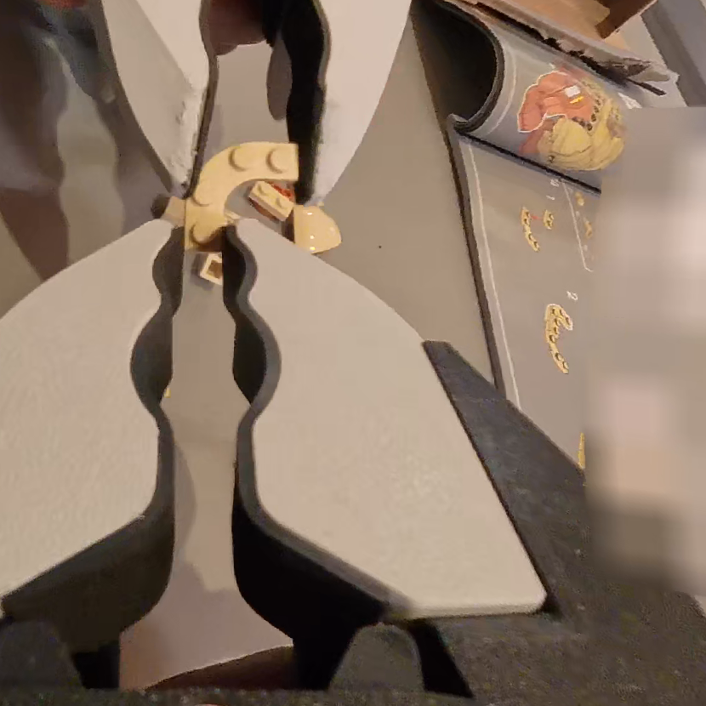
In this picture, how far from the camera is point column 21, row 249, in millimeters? around 180 millimeters
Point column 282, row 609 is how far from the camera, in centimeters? around 7.7 centimeters
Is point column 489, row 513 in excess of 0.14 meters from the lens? nope
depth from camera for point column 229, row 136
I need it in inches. around 9.8 inches
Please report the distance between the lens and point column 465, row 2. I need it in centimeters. around 39.0 centimeters
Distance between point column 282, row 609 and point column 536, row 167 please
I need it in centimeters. around 32.0 centimeters
